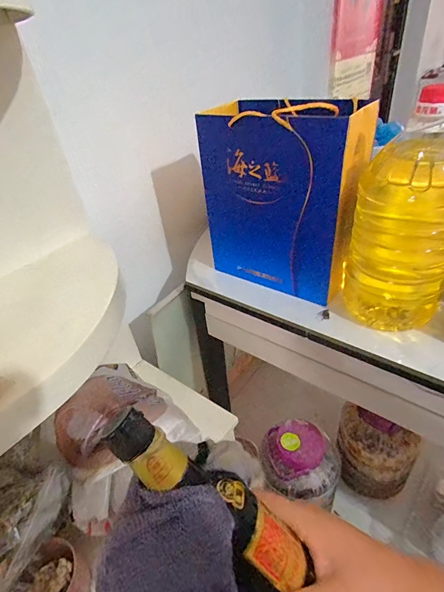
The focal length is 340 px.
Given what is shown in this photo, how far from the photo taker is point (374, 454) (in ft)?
2.900

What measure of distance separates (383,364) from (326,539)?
346 millimetres

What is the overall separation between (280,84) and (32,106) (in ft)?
3.068

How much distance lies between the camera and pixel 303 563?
0.806 feet

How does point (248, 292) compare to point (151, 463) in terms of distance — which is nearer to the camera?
point (151, 463)

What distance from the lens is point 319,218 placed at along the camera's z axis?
554 millimetres

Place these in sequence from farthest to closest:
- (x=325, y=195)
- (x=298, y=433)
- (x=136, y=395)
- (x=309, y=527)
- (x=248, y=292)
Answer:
(x=298, y=433)
(x=248, y=292)
(x=136, y=395)
(x=325, y=195)
(x=309, y=527)

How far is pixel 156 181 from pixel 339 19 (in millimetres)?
837

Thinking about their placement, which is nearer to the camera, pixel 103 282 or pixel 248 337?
pixel 103 282

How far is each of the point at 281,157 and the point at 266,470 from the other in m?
0.713

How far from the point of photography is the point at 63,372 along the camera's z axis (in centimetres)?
43.5

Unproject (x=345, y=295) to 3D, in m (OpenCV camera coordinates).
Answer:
(0.223, -0.002, 0.612)

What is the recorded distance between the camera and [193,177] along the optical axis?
799 millimetres

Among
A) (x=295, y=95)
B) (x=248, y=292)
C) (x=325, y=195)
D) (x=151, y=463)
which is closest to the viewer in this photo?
(x=151, y=463)

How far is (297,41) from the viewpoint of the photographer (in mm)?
1100

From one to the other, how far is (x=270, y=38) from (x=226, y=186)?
826 millimetres

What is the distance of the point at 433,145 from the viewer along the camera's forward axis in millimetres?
435

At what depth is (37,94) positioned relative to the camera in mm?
539

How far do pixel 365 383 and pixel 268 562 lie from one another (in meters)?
0.454

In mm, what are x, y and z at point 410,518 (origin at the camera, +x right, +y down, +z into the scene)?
(528, 625, 950)

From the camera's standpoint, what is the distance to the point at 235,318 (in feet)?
2.493

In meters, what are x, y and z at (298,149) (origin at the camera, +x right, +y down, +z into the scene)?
(0.114, -0.220, 0.510)

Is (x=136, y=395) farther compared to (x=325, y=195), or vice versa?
(x=136, y=395)
